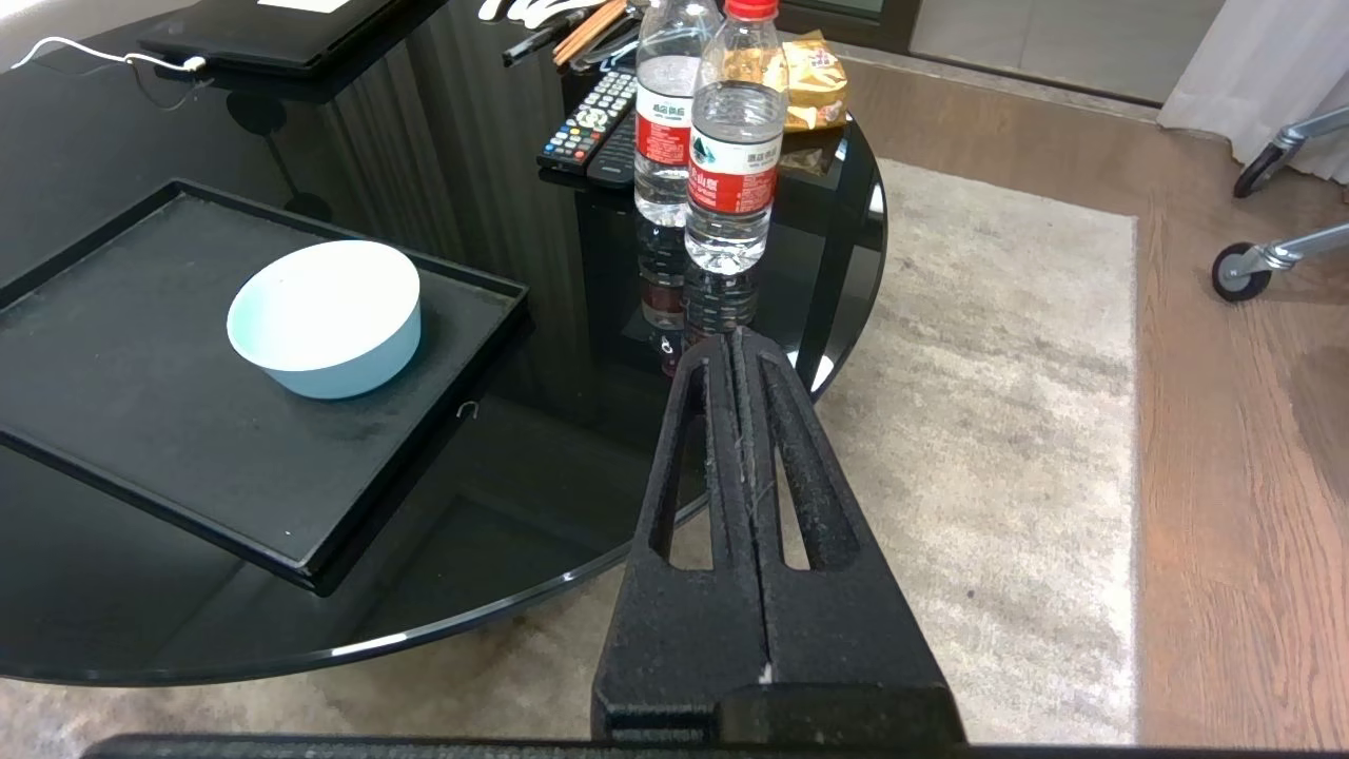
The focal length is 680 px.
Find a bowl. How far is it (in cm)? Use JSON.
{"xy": [325, 312], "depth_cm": 48.2}
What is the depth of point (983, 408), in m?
1.005
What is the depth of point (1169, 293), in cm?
117.6
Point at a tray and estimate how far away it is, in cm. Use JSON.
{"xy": [138, 407], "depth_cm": 42.5}
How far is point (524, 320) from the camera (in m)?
0.499
